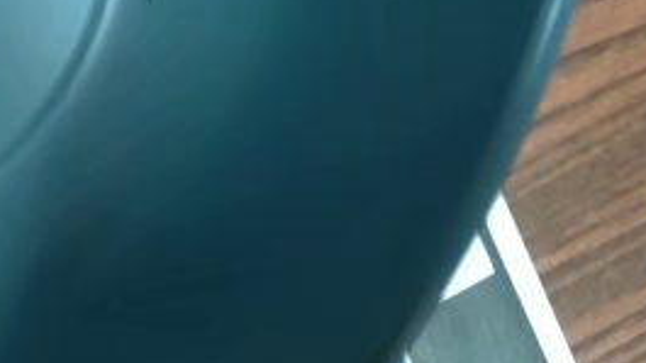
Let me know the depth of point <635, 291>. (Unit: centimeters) 16.4 centimeters
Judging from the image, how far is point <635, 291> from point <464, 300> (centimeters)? 4.8 centimeters
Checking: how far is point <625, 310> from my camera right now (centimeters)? 16.4 centimeters
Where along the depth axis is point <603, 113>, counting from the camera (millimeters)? 163 millimeters
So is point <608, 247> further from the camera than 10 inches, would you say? no
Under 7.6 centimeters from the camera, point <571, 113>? no
